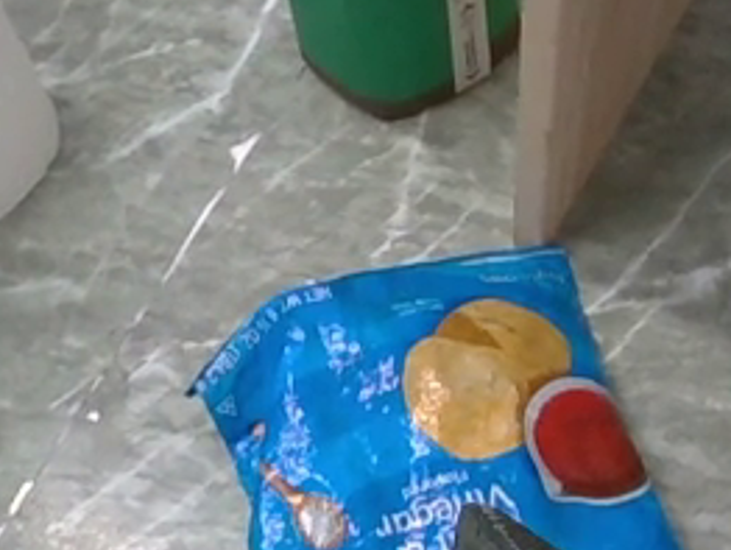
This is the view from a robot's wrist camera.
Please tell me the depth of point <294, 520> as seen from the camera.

429mm

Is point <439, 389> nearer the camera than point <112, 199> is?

Yes

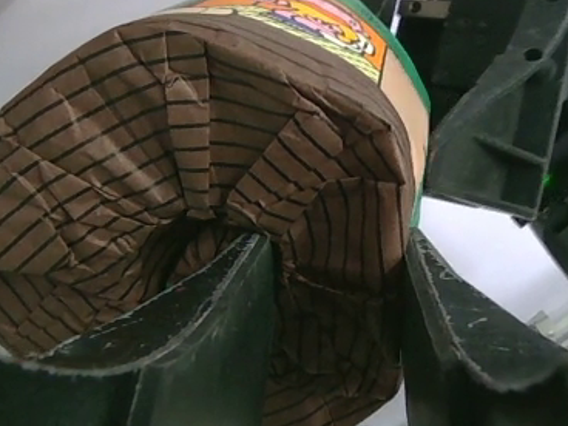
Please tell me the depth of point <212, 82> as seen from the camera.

123mm

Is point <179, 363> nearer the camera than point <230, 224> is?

Yes

